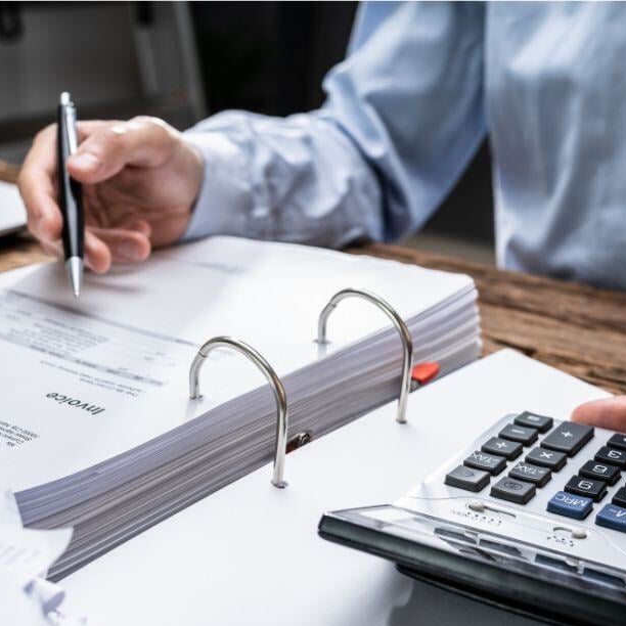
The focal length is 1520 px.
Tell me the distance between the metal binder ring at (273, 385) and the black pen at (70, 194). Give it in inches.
The segment joining the metal binder ring at (273, 385) and the black pen at (70, 194) has a length of 9.7 inches.
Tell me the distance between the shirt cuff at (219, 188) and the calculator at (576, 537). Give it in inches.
The segment joining the shirt cuff at (219, 188) and the calculator at (576, 537) has a length of 16.7 inches.
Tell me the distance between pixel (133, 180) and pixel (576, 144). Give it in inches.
The segment joining pixel (133, 180) and pixel (576, 144) has a length of 11.5 inches.
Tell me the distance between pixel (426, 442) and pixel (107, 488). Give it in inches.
The segment joining pixel (426, 442) and pixel (107, 488) has a length of 5.6 inches.
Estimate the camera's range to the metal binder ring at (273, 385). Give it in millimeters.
Seen from the camera, the metal binder ring at (273, 385) lies at a depth of 612 millimeters.
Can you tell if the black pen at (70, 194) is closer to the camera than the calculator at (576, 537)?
no
